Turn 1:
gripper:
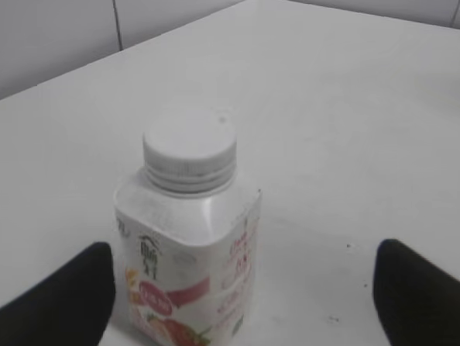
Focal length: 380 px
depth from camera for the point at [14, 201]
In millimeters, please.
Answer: 286 mm
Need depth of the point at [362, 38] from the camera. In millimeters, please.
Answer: 607 mm
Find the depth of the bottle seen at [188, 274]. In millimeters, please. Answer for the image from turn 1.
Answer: 166 mm
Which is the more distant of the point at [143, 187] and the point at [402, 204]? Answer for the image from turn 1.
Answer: the point at [402, 204]
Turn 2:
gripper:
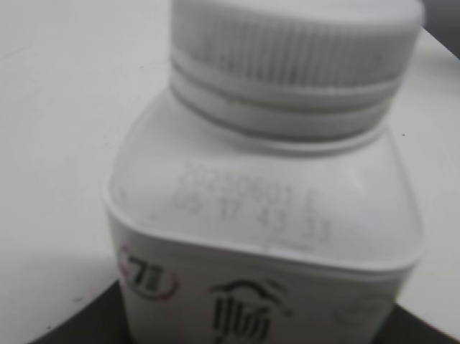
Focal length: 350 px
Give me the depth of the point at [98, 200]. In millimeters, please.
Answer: 173 mm
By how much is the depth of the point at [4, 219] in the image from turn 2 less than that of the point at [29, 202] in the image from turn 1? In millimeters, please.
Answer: 128 mm
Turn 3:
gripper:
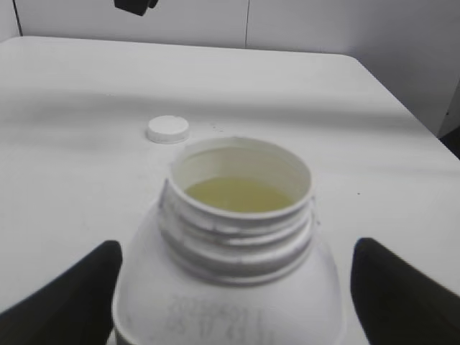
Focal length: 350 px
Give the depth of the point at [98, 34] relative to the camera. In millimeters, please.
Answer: 622 mm
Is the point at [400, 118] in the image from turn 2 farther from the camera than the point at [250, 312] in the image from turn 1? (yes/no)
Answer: yes
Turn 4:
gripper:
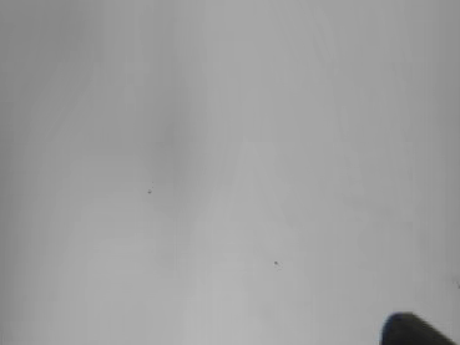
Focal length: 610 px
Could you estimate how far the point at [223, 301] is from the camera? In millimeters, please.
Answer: 362 mm
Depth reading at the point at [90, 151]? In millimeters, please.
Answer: 355 mm
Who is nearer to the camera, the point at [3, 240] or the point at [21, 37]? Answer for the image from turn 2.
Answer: the point at [3, 240]
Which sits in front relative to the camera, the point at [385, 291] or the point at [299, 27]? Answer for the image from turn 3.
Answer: the point at [385, 291]
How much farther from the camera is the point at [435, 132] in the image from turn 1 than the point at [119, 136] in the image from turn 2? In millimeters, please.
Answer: 169 mm
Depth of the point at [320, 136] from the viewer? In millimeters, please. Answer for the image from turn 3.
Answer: 346 mm
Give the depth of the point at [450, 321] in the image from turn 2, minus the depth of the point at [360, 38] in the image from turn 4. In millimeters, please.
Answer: -231 mm
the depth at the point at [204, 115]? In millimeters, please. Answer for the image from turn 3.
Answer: 368 mm
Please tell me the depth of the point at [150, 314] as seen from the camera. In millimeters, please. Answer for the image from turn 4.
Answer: 358 mm
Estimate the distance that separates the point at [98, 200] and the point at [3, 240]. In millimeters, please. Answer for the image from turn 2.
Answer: 41 mm
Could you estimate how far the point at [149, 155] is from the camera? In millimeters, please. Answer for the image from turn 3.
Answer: 293 mm
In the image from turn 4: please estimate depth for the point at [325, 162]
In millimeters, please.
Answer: 368 mm
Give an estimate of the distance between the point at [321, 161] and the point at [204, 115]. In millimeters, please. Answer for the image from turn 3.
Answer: 132 mm
